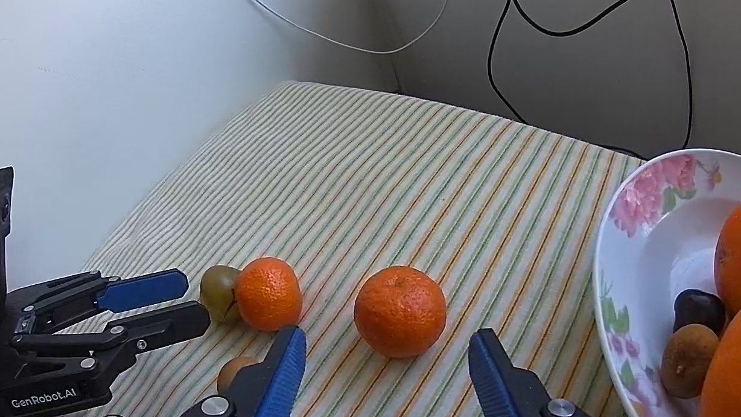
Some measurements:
1. To keep the part of the flowered plate at (647, 198) in view, which half of the photo should you cover, the right or left?
(A) left
(B) right
A
2. If this photo were mirrored by mistake, on which side of the lone mandarin at (399, 311) would the dark fruit at (698, 311) appear, right or left?
(A) right
(B) left
B
3. In which direction, rightward or leftward from the camera, would a sideways sweep of the lone mandarin at (399, 311) bring it into contact with the dark fruit at (698, 311)?
(A) leftward
(B) rightward
B
